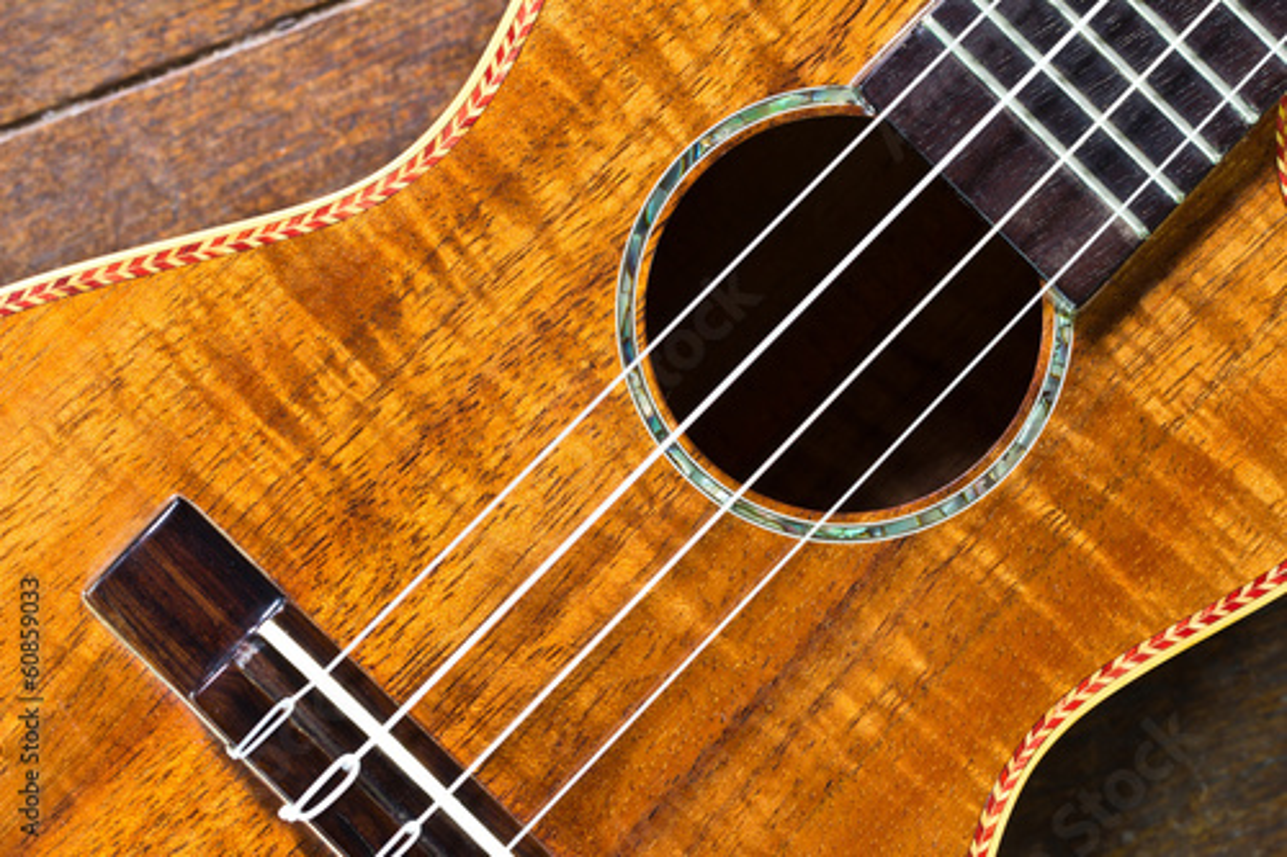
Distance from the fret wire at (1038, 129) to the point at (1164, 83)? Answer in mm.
My estimate is 19 millimeters.
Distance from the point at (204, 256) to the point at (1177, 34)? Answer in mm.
My estimate is 144 millimeters.
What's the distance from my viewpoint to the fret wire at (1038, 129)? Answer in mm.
The depth is 256 millimeters.
